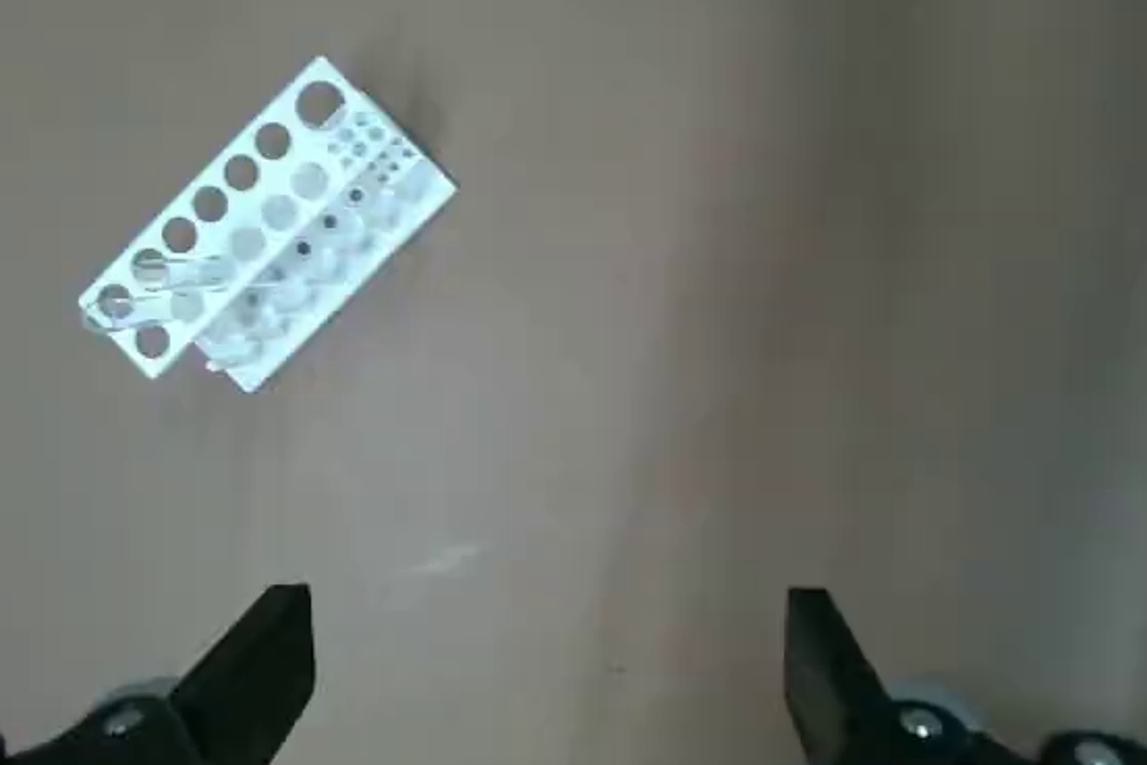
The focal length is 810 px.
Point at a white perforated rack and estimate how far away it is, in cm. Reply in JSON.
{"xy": [318, 191], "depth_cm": 49.6}
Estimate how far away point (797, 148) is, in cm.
58.9
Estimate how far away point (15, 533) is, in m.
0.615
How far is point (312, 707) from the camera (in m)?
0.622
